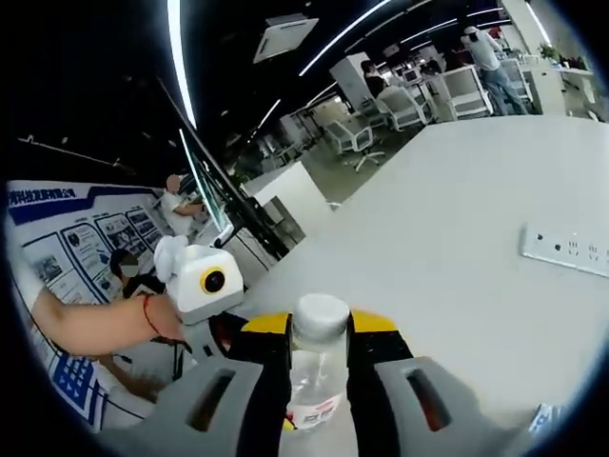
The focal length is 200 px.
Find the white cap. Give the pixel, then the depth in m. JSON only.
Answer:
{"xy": [320, 318], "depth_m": 0.095}

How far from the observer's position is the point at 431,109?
7.341 ft

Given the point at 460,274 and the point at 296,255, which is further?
the point at 296,255

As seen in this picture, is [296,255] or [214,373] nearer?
[214,373]

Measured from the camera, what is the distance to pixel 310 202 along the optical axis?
2.014m

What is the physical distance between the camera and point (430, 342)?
6.22 inches

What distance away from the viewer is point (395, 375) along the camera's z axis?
0.151 ft

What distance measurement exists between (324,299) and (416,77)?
11.933 feet

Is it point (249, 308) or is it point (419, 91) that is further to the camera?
point (419, 91)

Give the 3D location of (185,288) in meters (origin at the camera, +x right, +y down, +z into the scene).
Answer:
(-0.110, 0.056, 0.135)

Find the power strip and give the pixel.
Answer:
(566, 249)

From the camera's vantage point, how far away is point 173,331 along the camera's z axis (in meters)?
0.158

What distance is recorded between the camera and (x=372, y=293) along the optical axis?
26.3 cm

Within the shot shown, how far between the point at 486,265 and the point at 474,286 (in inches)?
1.35

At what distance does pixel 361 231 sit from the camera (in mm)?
400

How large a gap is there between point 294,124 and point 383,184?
16.437 ft

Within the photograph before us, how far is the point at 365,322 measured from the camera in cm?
9.0

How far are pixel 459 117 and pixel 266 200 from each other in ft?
7.439

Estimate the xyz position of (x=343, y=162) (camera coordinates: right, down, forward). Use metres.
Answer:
(0.545, -1.205, 3.952)
